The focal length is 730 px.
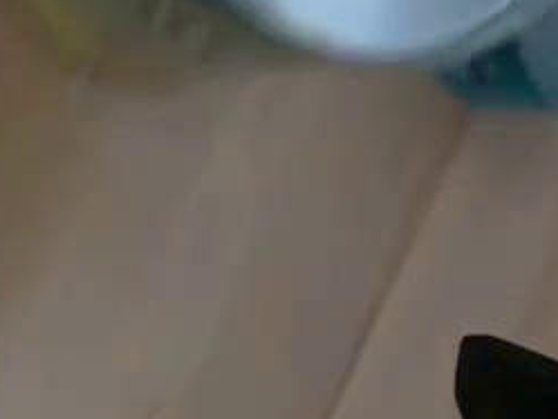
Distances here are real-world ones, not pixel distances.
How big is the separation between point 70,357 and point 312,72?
0.094 meters

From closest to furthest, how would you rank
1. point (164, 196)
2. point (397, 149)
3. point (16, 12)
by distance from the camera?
point (16, 12) < point (164, 196) < point (397, 149)

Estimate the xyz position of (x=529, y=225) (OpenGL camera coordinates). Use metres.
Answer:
(0.072, -0.005, -0.229)

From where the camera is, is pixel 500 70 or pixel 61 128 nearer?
pixel 61 128

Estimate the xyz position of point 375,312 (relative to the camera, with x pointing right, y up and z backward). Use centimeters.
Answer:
(2.6, -2.9, -20.9)

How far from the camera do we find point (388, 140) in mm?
203

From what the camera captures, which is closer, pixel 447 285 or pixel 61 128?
pixel 61 128

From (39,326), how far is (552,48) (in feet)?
0.451

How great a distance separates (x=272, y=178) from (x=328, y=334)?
47 mm

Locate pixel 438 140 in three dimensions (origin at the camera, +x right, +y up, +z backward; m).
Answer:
(0.042, 0.019, -0.210)

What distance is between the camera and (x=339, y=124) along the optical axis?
19.6 centimetres

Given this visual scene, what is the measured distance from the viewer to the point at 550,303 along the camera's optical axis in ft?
0.779

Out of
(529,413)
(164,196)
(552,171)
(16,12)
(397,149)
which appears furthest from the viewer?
(552,171)

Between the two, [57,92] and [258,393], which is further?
[258,393]

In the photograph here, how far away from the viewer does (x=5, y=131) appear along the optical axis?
158 millimetres

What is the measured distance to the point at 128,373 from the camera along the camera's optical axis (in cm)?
17.9

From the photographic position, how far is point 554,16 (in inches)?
7.19

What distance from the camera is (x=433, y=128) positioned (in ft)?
0.687

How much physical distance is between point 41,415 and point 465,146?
13.6 centimetres

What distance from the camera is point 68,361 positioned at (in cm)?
17.1

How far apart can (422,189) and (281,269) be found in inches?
1.84

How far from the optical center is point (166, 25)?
172 mm
